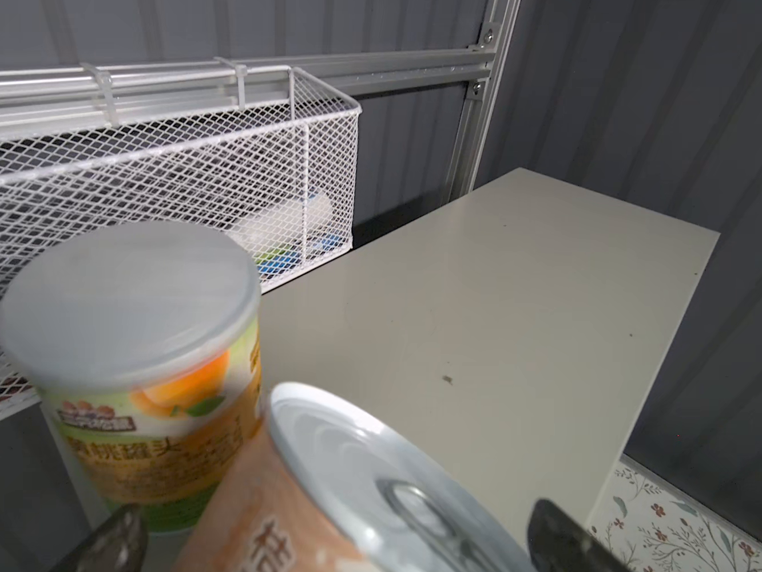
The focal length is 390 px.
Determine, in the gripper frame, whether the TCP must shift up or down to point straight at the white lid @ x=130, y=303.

Up.

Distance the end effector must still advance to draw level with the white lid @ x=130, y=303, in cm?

4.1cm.

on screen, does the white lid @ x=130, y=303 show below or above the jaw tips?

Above.

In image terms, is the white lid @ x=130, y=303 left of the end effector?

yes

